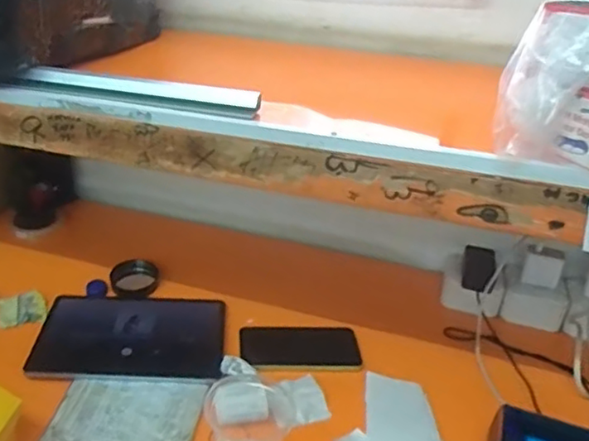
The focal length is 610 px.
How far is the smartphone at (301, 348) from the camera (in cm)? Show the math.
Opposite edges: (239, 348), (359, 348)
Physical span across the line of sight ≈ 16.2 cm
Span in the image = 359 - 239 = 120 px
Depth = focal length * physical span / span in the image = 610 * 16.2 / 120 = 82.3 cm
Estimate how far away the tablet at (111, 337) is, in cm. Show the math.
Opposite edges: (36, 336), (224, 340)
Physical span across the line of sight ≈ 25.6 cm
Span in the image = sqrt((224 - 36)^2 + (340 - 336)^2) = 188 px
Depth = focal length * physical span / span in the image = 610 * 25.6 / 188 = 83.1 cm
